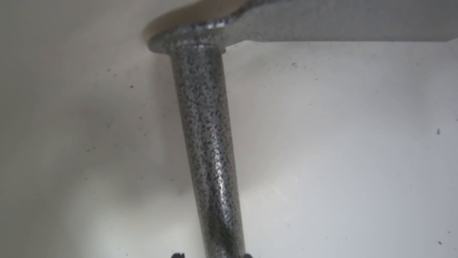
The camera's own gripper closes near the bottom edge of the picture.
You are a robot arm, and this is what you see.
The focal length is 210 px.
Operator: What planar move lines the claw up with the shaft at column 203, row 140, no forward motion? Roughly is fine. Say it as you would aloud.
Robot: right: zero centimetres and up: five centimetres
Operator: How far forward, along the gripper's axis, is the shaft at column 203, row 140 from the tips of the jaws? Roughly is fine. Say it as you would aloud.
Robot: two centimetres
